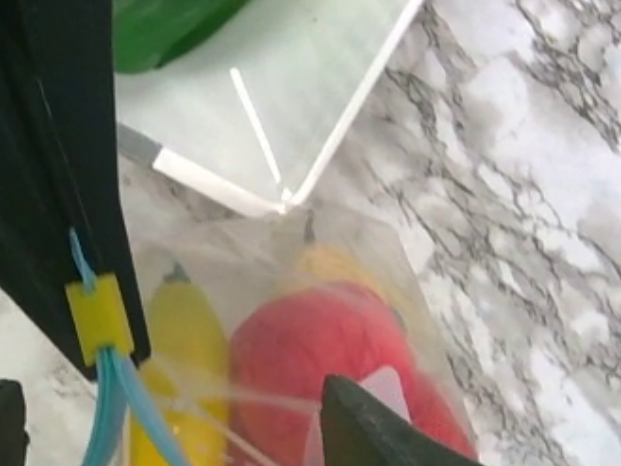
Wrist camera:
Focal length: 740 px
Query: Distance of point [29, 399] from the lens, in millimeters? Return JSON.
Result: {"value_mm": 379}
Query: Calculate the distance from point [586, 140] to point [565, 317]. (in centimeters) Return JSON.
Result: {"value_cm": 9}
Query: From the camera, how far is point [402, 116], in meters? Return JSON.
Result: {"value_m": 0.40}
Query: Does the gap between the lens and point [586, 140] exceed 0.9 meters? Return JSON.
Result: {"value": false}
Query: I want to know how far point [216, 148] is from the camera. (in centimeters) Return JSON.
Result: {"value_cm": 40}
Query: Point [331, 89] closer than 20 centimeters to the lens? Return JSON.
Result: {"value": false}
